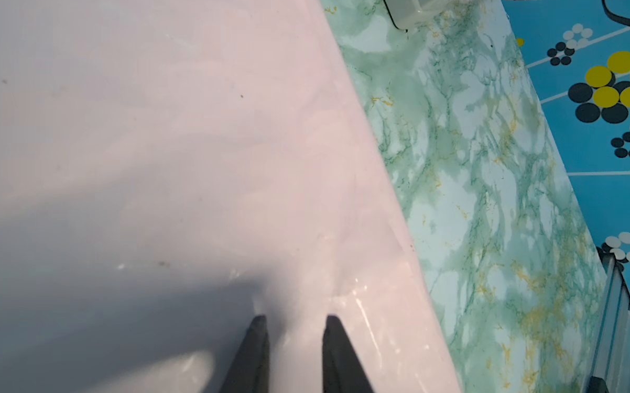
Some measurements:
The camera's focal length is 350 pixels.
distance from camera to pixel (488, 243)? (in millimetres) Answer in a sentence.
Pixel (488, 243) is at a depth of 342 mm.
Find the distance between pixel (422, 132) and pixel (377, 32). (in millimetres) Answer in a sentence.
The 3D distance between pixel (422, 132) and pixel (377, 32) comes to 86 mm.
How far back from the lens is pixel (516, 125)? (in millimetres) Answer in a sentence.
The range from the camera to pixel (516, 125) is 431 mm.
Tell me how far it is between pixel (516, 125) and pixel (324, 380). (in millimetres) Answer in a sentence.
As the crow flies, pixel (516, 125) to pixel (324, 380) is 430 mm.
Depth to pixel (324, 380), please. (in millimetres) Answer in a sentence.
From the viewpoint of this photo, pixel (324, 380) is 95 mm away.
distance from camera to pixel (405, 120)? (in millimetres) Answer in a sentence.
The distance from the camera to pixel (405, 120) is 286 mm.
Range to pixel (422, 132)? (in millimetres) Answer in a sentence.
The camera is separated from pixel (422, 132) by 298 mm.
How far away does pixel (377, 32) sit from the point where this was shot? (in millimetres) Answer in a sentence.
The distance between the lens and pixel (377, 32) is 276 mm.
